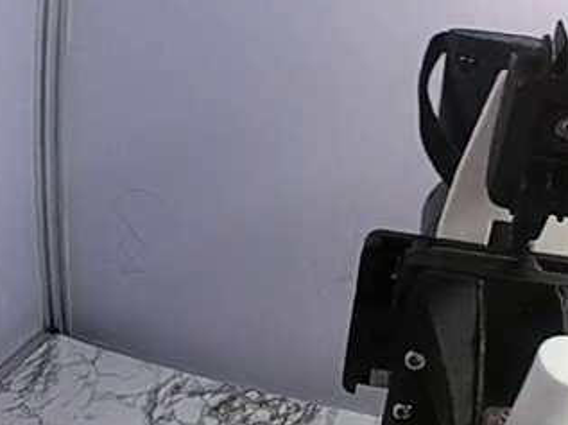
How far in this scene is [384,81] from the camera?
2.311 feet

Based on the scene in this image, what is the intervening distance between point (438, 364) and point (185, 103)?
66.9cm

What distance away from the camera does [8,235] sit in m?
0.802

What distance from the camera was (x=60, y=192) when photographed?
2.869ft

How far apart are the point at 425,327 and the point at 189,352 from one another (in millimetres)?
778

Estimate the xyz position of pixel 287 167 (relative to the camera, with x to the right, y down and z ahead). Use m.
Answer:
(0.005, -0.057, 0.771)

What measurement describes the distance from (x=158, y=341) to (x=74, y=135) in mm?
336

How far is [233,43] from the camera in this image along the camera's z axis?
29.01 inches

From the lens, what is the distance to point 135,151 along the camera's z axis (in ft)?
2.695

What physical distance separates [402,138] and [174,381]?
1.506ft

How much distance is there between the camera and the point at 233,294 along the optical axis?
33.51 inches

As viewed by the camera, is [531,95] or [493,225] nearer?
[531,95]

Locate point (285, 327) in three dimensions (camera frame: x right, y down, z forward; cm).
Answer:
(0.2, 16.2, 84.6)

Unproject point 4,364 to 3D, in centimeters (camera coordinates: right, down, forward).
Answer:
(-40.7, 22.6, 80.5)

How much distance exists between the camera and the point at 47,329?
929 millimetres

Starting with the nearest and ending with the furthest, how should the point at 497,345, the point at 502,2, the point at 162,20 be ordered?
the point at 497,345
the point at 502,2
the point at 162,20

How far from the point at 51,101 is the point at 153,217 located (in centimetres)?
22.4

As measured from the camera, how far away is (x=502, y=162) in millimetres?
159

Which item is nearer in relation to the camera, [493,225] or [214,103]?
[493,225]

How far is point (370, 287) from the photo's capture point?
20.0 centimetres

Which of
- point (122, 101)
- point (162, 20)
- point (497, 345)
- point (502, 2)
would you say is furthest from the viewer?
point (122, 101)

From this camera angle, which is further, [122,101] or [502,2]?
[122,101]

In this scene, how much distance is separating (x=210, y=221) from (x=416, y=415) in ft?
2.159
